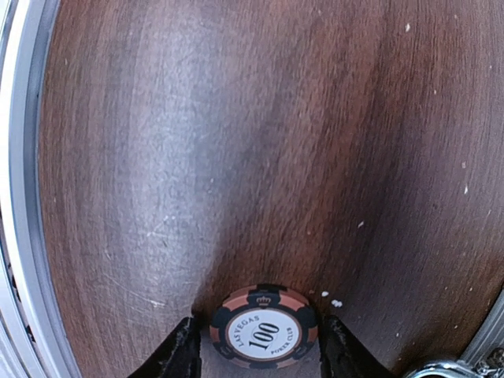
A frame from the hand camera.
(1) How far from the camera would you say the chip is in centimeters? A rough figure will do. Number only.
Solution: 9
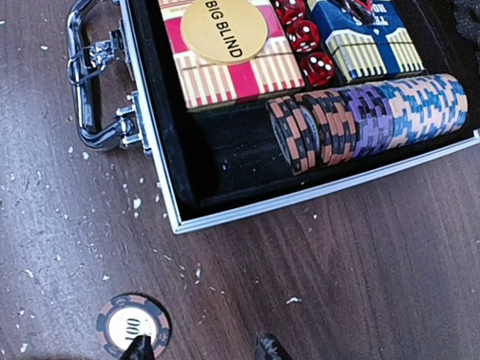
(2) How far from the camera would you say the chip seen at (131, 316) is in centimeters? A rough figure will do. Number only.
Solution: 16
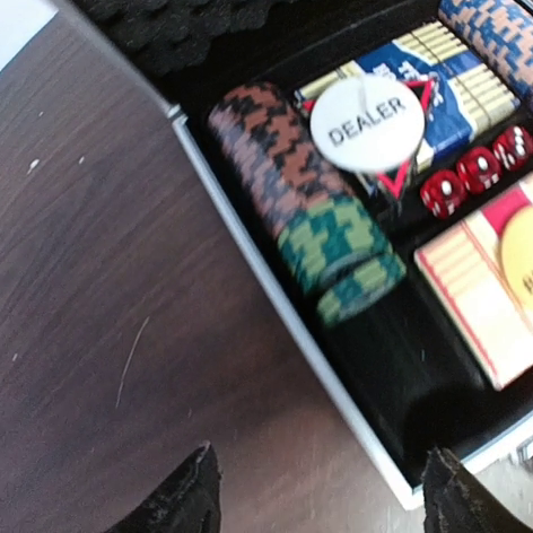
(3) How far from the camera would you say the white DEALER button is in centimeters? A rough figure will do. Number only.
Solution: 15
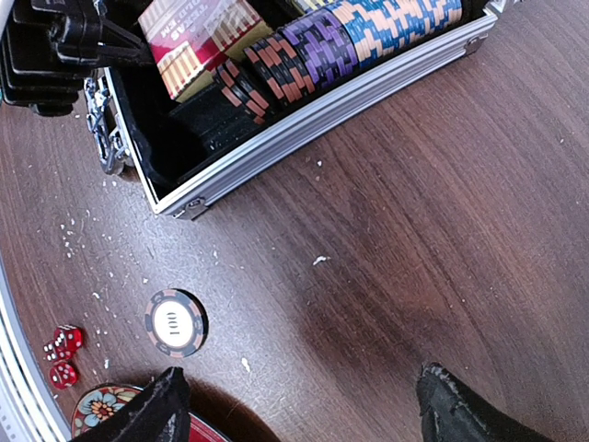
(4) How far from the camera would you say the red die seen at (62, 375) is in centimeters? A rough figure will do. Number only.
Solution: 16
